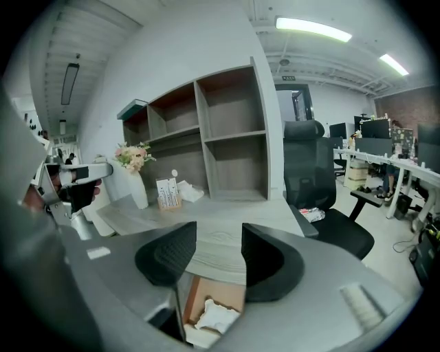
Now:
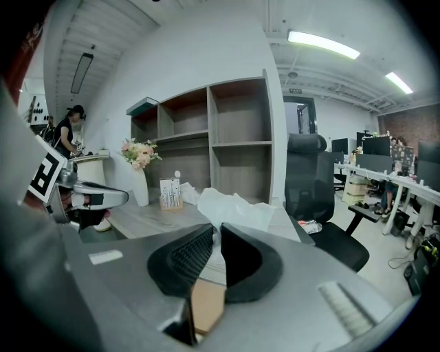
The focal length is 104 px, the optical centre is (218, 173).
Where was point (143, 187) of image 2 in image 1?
[140, 189]
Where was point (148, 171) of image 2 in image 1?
[145, 173]
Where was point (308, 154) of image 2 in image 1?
[306, 141]
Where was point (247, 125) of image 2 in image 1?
[239, 116]
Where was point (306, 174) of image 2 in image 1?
[305, 162]
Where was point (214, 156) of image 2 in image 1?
[208, 151]
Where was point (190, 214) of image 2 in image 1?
[189, 211]
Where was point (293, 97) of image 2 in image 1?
[287, 85]
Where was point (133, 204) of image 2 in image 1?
[133, 208]
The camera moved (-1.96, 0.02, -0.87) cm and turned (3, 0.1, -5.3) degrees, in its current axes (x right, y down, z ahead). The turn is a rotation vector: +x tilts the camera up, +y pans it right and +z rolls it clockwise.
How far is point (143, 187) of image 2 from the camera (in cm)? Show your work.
Same point in image 1: (140, 189)
Lens distortion: too large to triangulate
Estimated depth ≈ 43.2 cm
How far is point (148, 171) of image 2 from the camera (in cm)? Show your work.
Same point in image 1: (145, 173)
Lens distortion: too large to triangulate
Estimated depth ≈ 75.5 cm
